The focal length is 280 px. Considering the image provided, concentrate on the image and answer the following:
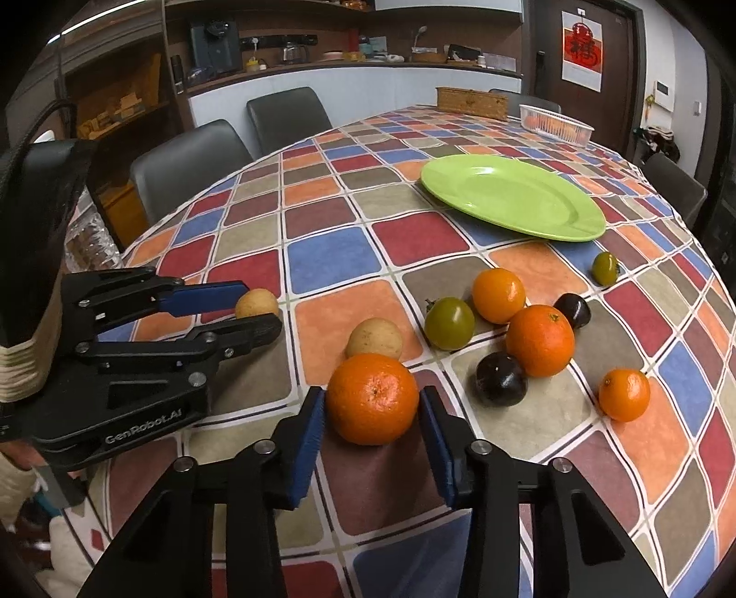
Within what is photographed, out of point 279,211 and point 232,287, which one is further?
point 279,211

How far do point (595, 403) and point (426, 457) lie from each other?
0.10 meters

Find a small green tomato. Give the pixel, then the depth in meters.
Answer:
(605,268), 0.168 meters

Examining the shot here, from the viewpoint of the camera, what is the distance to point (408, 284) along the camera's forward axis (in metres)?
0.19

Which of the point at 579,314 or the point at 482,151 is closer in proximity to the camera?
the point at 579,314

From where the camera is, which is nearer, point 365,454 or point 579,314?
point 365,454

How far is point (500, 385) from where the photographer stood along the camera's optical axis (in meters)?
0.12

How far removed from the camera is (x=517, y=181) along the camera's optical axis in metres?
0.30

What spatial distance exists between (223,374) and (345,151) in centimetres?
42.7

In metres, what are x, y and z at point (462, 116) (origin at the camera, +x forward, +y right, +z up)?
(0.717, 0.290, 0.650)

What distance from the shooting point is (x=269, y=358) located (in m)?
0.16

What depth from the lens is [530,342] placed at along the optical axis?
0.12m

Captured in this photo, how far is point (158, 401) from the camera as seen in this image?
0.07 m

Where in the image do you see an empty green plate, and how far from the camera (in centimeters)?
(510, 198), 27.1 centimeters

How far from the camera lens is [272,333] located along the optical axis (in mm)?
153

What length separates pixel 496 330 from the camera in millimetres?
159

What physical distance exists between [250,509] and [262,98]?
1.21 meters

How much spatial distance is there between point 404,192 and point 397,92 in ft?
6.45

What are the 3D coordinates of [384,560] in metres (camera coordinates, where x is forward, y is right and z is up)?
(0.085, 0.005, -0.101)
